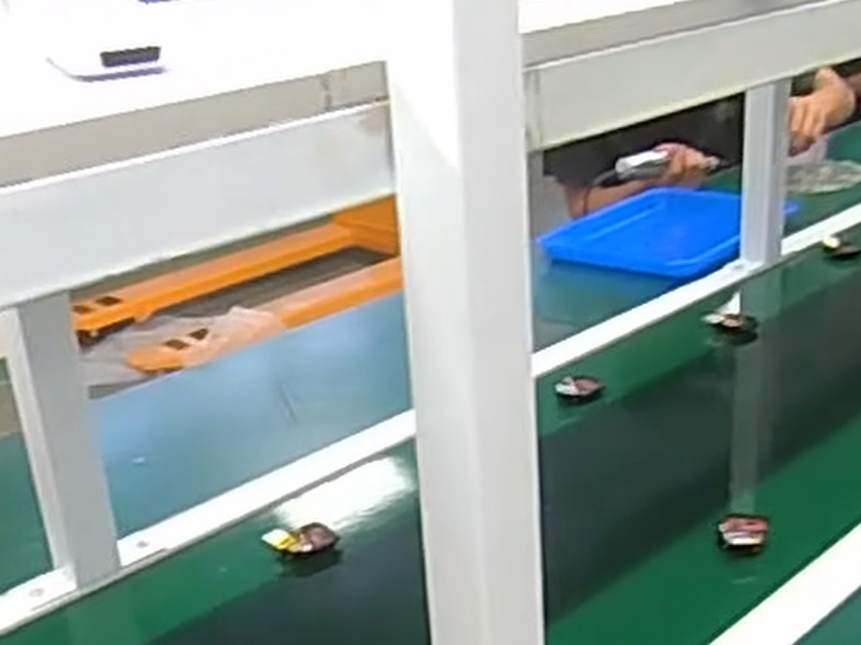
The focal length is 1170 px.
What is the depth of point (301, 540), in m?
0.931
